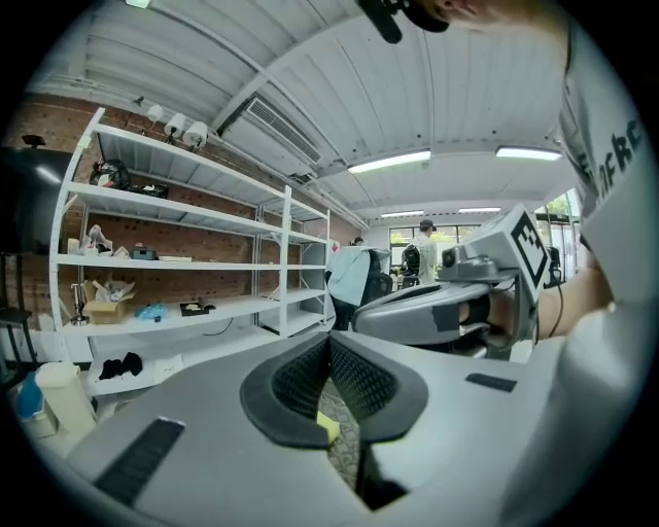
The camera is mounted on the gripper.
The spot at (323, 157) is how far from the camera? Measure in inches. 95.5
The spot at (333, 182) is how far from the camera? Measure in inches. 126.3
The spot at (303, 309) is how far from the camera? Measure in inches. 109.5
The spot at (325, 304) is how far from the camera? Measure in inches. 100.5
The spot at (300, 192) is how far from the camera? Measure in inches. 114.8
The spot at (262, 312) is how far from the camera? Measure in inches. 82.1
